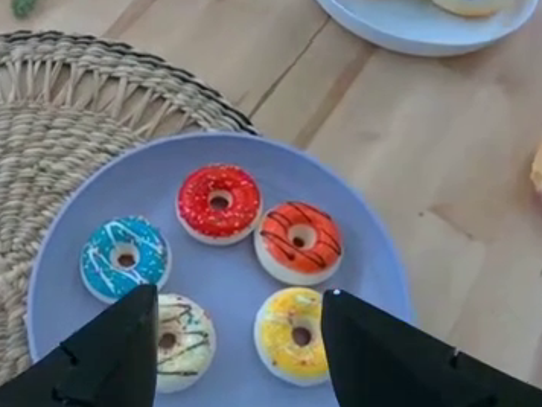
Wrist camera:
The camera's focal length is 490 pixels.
Euclidean distance the surface at (495, 220) to the surface at (366, 247):
10.7 cm
camera depth of the surface at (63, 256):
25.6 cm
depth separation the surface at (49, 363) to the surface at (101, 83):
27.4 cm
